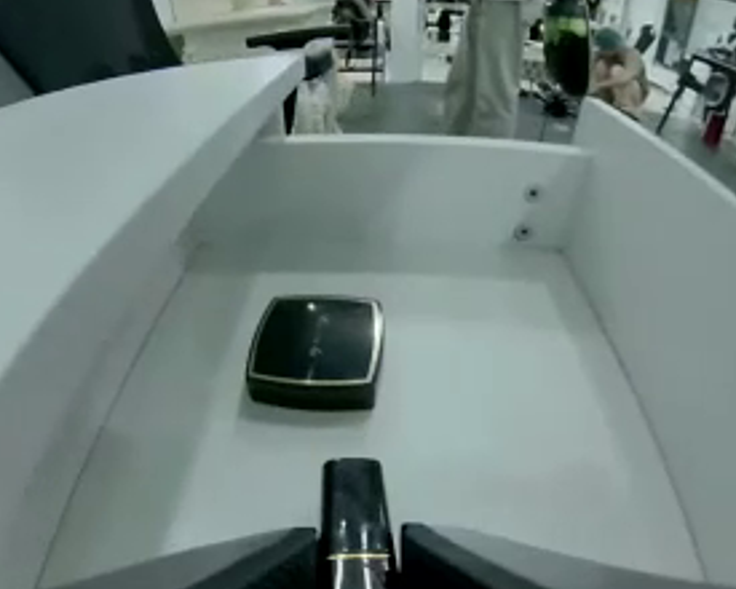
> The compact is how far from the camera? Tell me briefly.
In camera coordinates, the compact has a depth of 0.194 m.
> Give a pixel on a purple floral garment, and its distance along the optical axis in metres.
No purple floral garment in view, so I can't say.
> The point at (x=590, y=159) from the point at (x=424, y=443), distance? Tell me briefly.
The point at (x=590, y=159) and the point at (x=424, y=443) sit about 0.220 m from each other.
